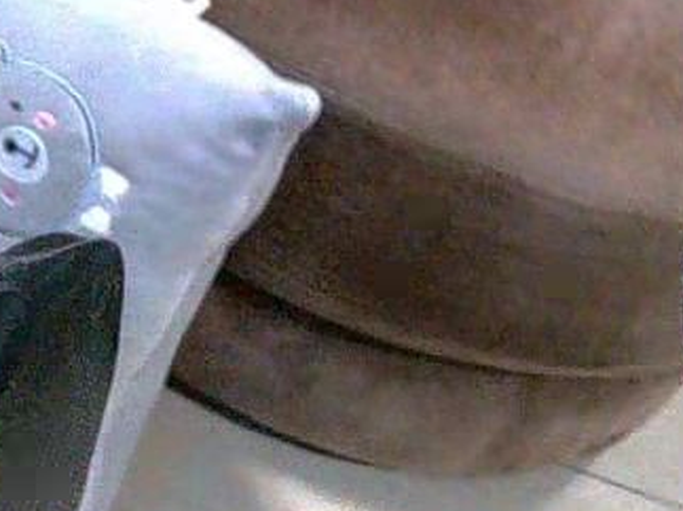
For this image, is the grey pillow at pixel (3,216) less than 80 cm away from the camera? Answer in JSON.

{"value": true}

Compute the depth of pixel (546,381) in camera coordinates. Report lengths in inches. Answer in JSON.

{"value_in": 22.7}

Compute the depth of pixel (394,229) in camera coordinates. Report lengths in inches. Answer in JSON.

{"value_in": 18.7}

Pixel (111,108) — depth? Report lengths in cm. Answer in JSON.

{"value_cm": 35.9}

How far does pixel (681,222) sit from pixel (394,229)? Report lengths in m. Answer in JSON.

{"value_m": 0.156}

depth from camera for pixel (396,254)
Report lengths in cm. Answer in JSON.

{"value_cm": 48.7}

